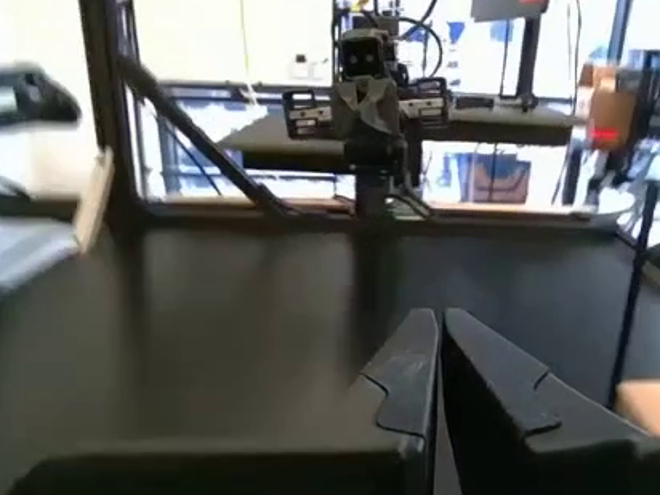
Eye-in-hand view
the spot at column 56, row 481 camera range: 3.8cm
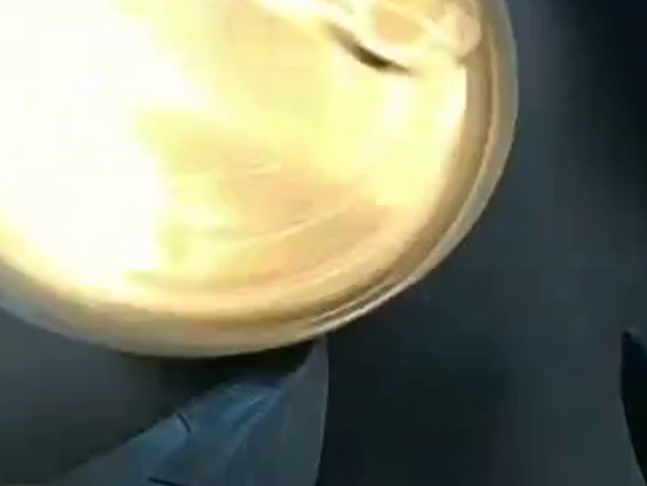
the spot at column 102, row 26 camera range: 9.1cm
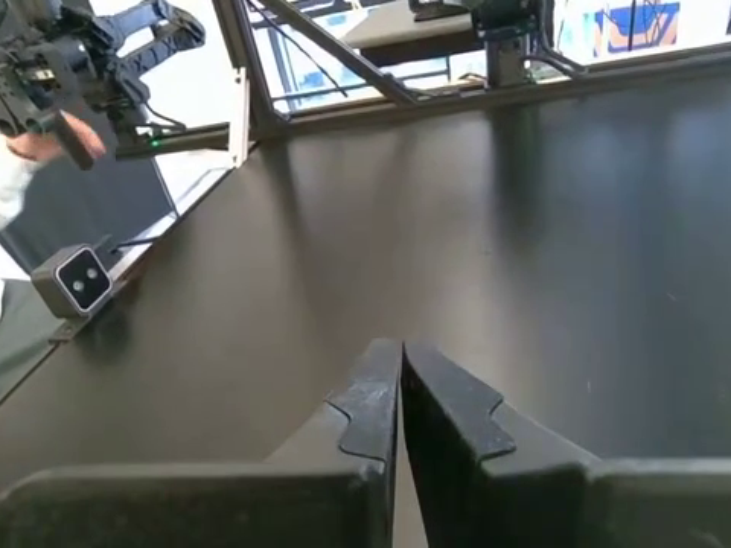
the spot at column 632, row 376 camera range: 24.9cm
